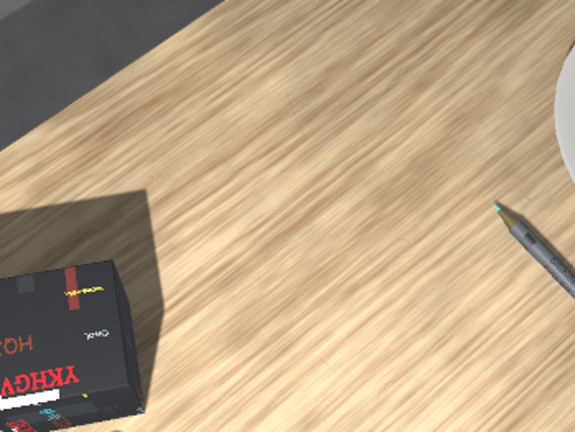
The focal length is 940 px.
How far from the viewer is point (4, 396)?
0.44m

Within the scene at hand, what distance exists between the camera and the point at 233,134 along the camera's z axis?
1.897ft

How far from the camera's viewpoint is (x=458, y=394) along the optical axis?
0.53 metres

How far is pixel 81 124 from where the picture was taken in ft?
1.89

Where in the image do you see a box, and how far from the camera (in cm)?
(45, 352), 44.4 cm

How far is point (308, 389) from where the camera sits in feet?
1.72

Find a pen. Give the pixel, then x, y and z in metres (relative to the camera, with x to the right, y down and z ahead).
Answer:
(556, 269), at (0.154, 0.030, 0.548)
